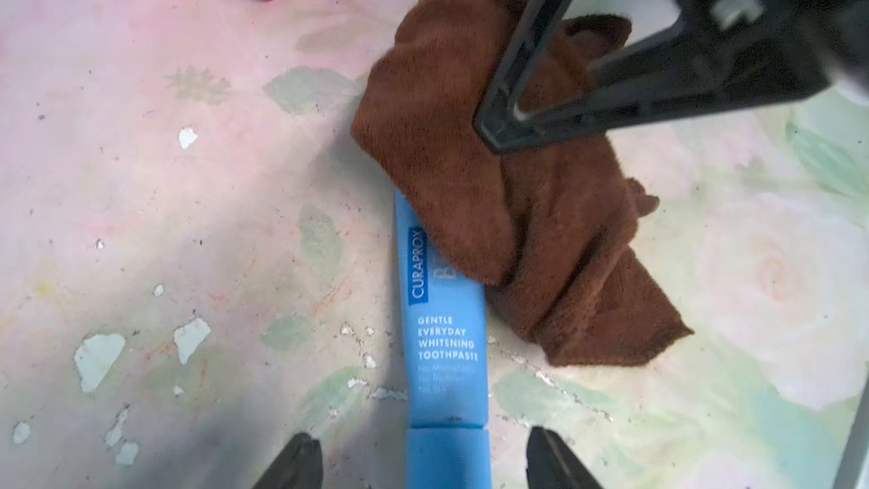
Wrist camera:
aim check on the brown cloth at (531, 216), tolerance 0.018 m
No.
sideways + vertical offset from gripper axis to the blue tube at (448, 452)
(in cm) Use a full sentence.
Aligning the claw with the blue tube at (448, 452) in the gripper's own frame takes 0.7 cm right and 3.1 cm down.
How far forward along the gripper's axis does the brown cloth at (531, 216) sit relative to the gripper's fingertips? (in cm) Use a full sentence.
Measured along the approach axis, the fingertips are short of the brown cloth at (531, 216) by 5.6 cm.
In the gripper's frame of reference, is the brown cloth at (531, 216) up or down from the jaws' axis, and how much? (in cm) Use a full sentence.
The up/down offset of the brown cloth at (531, 216) from the tool axis, in the tool frame, is 2.7 cm up.
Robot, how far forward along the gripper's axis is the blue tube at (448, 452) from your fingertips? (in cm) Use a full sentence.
The forward offset of the blue tube at (448, 452) from the gripper's fingertips along the gripper's pointing direction is 1.4 cm.
